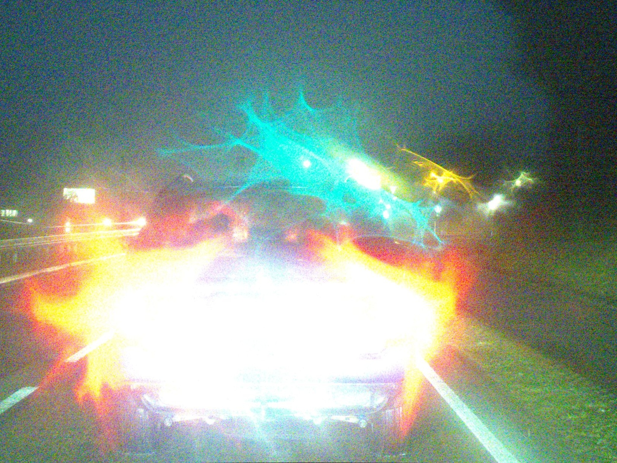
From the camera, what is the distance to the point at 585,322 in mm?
17590

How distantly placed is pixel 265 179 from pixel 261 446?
4.85ft

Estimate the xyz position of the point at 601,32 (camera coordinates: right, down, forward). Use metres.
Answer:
(7.54, -5.07, 34.06)

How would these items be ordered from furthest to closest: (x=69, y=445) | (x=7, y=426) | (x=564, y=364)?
(x=564, y=364), (x=7, y=426), (x=69, y=445)

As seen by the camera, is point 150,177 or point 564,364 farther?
point 564,364

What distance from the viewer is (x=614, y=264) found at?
2917 cm

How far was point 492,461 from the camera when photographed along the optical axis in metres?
8.21

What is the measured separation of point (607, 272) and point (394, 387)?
22.1 meters

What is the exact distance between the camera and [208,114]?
718 cm

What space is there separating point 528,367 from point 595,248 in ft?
72.7

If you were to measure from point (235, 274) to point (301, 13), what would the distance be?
1.46 m

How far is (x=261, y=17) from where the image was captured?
7.16 m

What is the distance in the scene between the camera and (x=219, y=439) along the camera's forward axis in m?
7.19

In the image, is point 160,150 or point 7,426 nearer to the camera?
point 160,150

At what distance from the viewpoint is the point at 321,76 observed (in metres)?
7.17

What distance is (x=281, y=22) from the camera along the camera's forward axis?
7.23 meters

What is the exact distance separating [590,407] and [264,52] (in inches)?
164

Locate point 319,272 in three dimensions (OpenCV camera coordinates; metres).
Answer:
(0.06, 0.23, 7.28)

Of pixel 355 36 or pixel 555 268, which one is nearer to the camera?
pixel 355 36

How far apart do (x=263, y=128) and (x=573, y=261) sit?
26663 mm

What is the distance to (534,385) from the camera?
10855 mm

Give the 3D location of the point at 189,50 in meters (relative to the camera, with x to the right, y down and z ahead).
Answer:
(-0.65, -0.99, 7.26)

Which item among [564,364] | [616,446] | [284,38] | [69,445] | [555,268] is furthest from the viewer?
[555,268]
